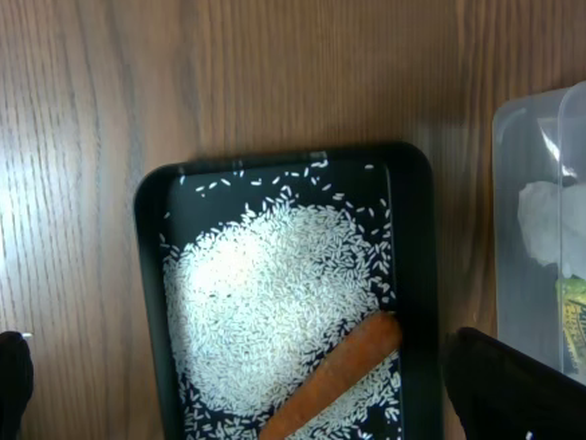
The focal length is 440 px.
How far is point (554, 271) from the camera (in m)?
0.32
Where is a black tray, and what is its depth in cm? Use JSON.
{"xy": [401, 183], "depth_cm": 30.5}
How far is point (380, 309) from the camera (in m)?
0.32
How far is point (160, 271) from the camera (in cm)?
30.2
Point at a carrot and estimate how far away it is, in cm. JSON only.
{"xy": [372, 340], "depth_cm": 30.0}
